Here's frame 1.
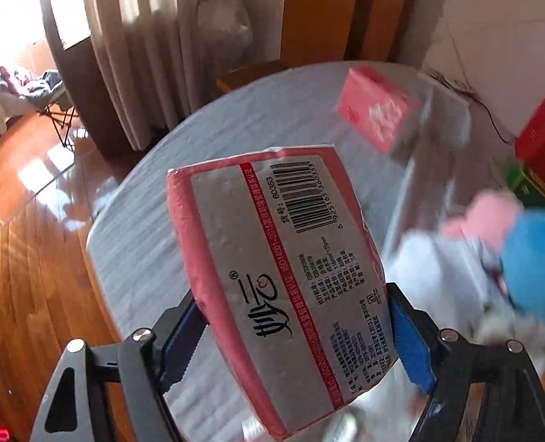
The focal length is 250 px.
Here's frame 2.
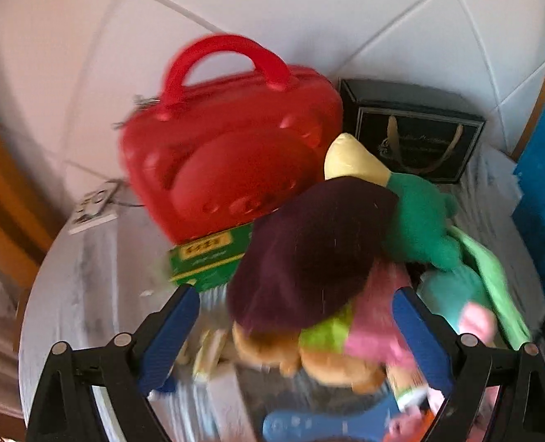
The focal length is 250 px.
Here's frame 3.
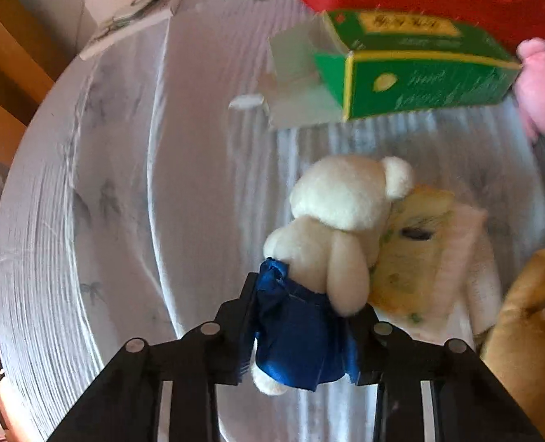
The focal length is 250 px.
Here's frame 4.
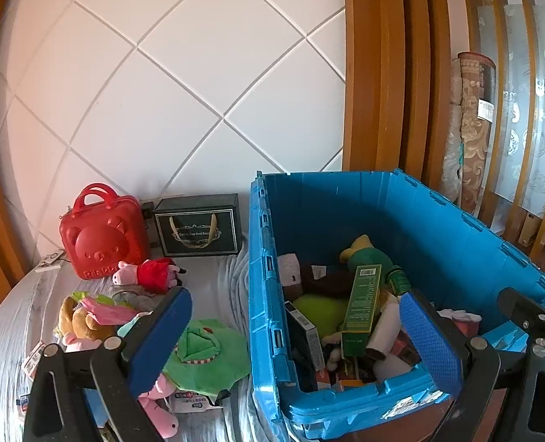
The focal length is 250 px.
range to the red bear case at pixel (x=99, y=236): 0.612 m.
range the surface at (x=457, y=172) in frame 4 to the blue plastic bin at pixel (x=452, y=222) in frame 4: 0.767 m.
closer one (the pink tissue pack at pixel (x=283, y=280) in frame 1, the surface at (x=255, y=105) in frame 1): The pink tissue pack at pixel (x=283, y=280) in frame 1.
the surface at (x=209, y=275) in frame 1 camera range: 0.071 m.
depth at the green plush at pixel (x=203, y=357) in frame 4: 0.392 m.
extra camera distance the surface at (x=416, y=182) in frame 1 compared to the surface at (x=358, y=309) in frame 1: 0.215 m.
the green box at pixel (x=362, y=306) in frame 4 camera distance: 0.410 m.
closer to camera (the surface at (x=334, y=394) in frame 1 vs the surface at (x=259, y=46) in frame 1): The surface at (x=334, y=394) in frame 1.
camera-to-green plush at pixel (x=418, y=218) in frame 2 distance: 0.221 m.
